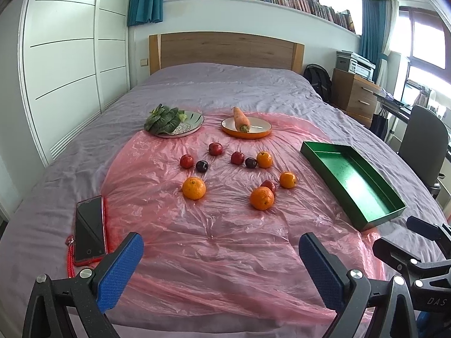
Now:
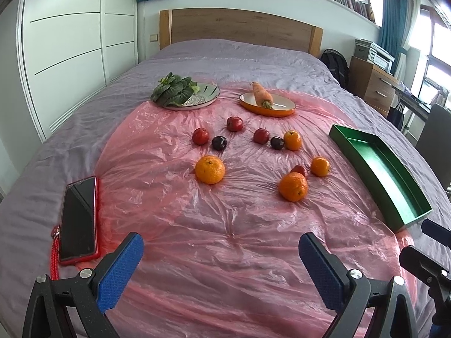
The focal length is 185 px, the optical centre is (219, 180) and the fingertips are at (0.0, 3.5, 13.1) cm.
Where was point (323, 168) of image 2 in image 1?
[290, 181]
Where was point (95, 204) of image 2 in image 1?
[103, 217]
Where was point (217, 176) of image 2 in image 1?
[199, 193]
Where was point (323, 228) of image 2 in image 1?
[286, 229]
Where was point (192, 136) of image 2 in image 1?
[180, 161]
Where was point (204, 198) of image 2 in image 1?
[189, 210]
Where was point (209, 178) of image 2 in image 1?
[193, 195]
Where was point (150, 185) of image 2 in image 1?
[148, 202]
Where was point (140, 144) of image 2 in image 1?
[137, 169]
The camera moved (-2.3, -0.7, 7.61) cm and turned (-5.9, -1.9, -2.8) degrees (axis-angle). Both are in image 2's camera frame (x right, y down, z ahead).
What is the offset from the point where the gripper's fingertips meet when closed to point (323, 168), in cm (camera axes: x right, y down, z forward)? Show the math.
In image 1: (290, 181)
Lens distortion: too large to triangulate
Depth: about 29.1 cm
Right of the camera: about 18.7 cm
Down from the camera: about -2.2 cm
Offset = (right, down, depth) - fingertips = (18.7, -2.2, 29.1) - (0.0, 3.5, 13.1) = (18.7, -5.7, 16.0) cm
Between the fingers? no
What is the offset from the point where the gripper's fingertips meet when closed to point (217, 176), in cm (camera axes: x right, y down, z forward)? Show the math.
In image 1: (199, 193)
Lens distortion: small
With the camera's turn undone = (199, 193) rotated by (5.9, 1.9, 2.8) degrees = (205, 173)
Disparity in x = 205 - 217 = -12 px
Pixels from centre = 205 - 219 = -14 px
Depth = (focal length * move right - pixels from centre * move ahead) / disparity = (185 * (-2.3) - (-14) * 7.61) / (-12) = (-425.5 - (-106.54)) / (-12) = -318.96 / (-12) = 26.6 cm
Right of the camera = (x - centre x) * depth / focal length = (217 - 219) * 26.6 / 185 = -0.3 cm
Down from the camera = (y - centre y) * depth / focal length = (176 - 180) * 26.6 / 185 = -0.6 cm
Offset = (right, down, depth) - fingertips = (-0.3, -0.6, 26.6) - (0.0, 3.5, 13.1) = (-0.3, -4.1, 13.5) cm
Between the fingers? no
